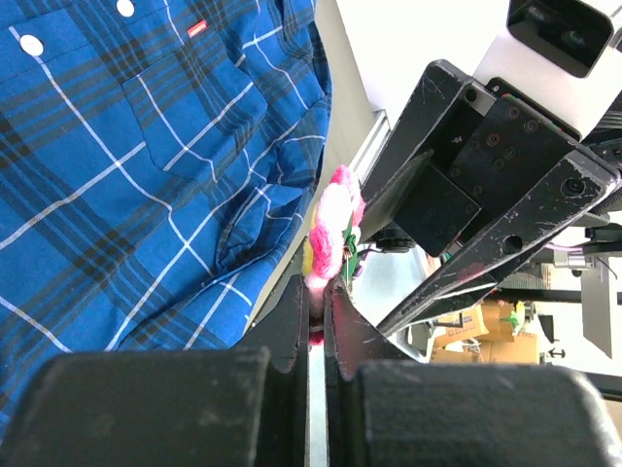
- How far into the scene is the surface at (95, 340), counting from the camera?
1: 488 millimeters 2: 279 millimeters 3: 160 millimeters 4: 852 millimeters
- 2: 279 millimeters
- closer one? the surface at (576, 133) / the surface at (585, 332)
1: the surface at (585, 332) 2: the surface at (576, 133)
- 2: the surface at (576, 133)
- The surface at (102, 404) to the surface at (95, 340), how far?
1: 294 millimeters 2: 417 millimeters
- 1: 294 millimeters
- Next: depth of the surface at (234, 126) minus depth of the surface at (102, 404).
1: 219 millimeters 2: 365 millimeters
- 2: 365 millimeters
- Is the surface at (81, 311) farther from the camera than the surface at (171, 314), or is it the other way around?
1: the surface at (81, 311) 2: the surface at (171, 314)
- 2: the surface at (171, 314)
- Judging from the image, how far is the surface at (585, 332) from the surface at (171, 314)?
1: 2421 millimeters 2: 515 millimeters 3: 1117 millimeters 4: 238 millimeters
- 3: 1117 millimeters
- The surface at (81, 311) to the surface at (576, 133), how far?
1: 560 millimeters 2: 317 millimeters 3: 180 millimeters 4: 102 millimeters
- 2: 317 millimeters
